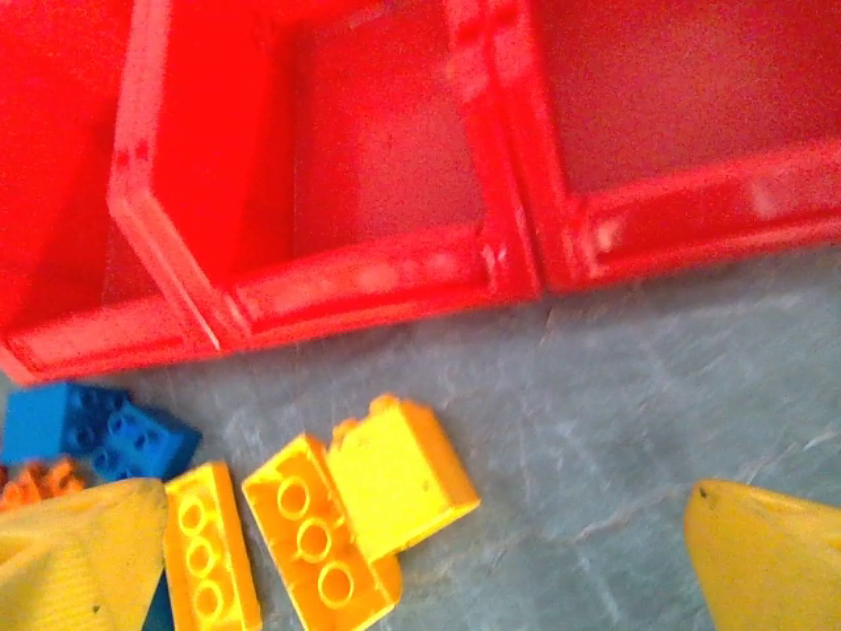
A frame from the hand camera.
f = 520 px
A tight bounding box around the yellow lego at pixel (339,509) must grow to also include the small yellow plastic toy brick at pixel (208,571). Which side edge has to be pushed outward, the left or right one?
Left
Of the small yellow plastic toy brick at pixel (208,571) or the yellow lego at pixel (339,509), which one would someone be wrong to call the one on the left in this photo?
The yellow lego
